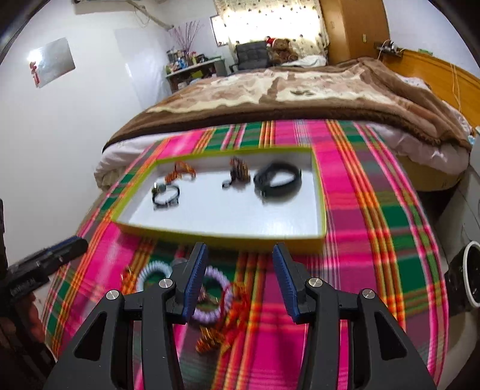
[INFO] width of the black wristband at (264, 176): 6.1 centimeters
[INFO] farthest of the brown blanket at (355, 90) and the black wristband at (264, 176): the brown blanket
